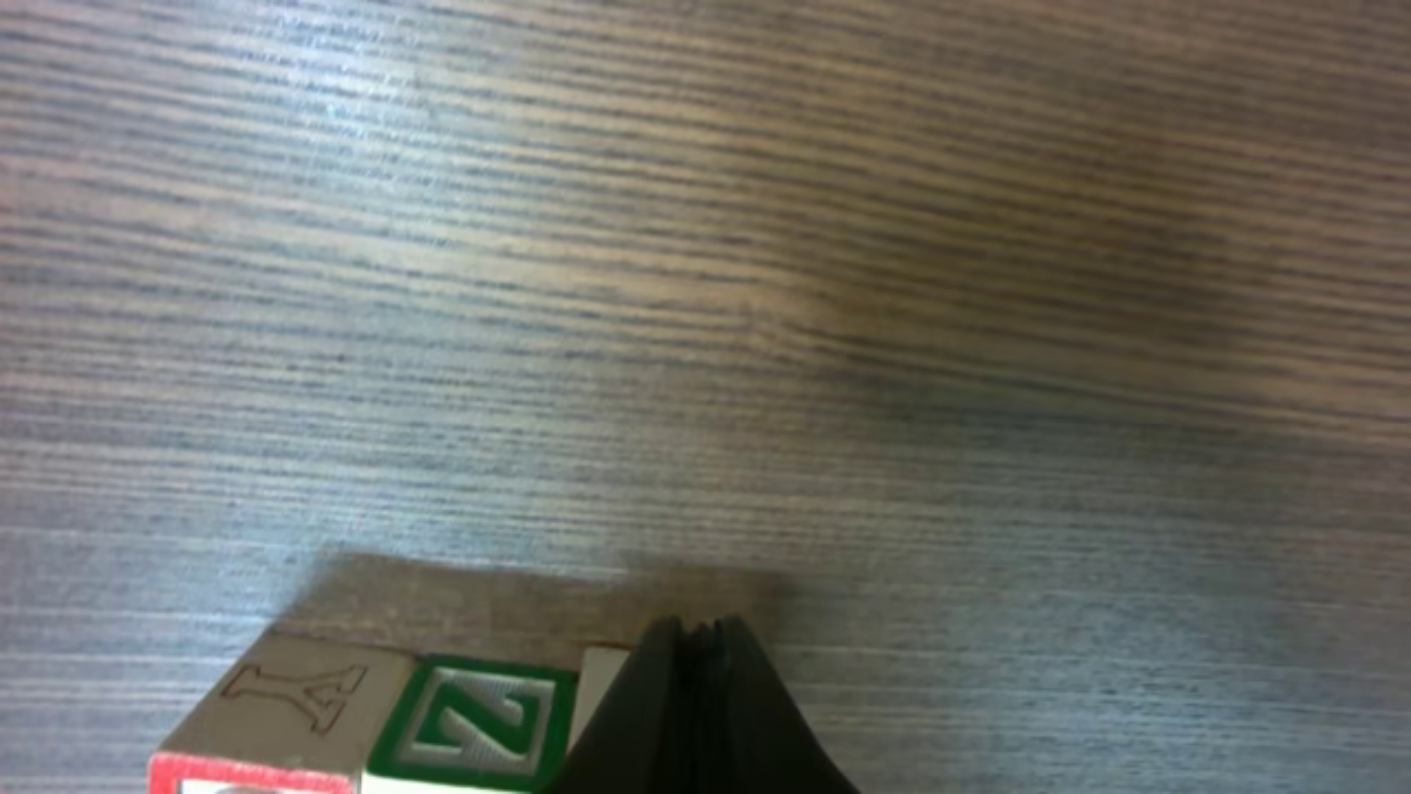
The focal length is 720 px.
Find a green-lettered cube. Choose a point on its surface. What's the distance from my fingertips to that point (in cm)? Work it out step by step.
Where the fingertips would meet: pixel (700, 652), depth ≈ 9.5 cm
Green-lettered cube: pixel (472, 737), depth ≈ 11.6 cm
Ahead = object depth − fingertip depth = 11.6 − 9.5 = 2.1 cm
Right of the fingertips ≈ -3.7 cm
Down from the fingertips ≈ 2.2 cm
Total distance = √(ahead² + right² + down²) = √(2.1² + (-3.7)² + 2.2²) = 4.8 cm
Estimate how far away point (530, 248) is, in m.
0.116
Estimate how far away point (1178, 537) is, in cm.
13.6
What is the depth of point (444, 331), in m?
0.119
